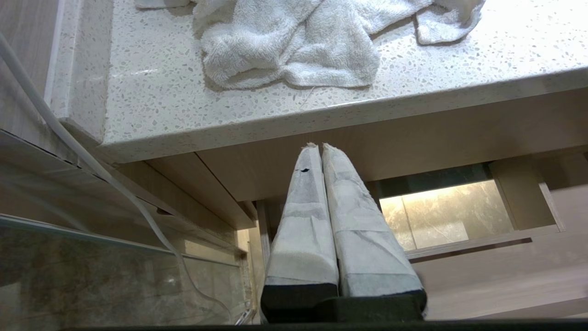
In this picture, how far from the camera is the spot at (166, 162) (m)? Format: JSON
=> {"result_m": 0.345}
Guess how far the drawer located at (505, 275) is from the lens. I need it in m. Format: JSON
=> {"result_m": 0.711}
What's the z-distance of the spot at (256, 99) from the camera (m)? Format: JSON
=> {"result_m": 0.245}
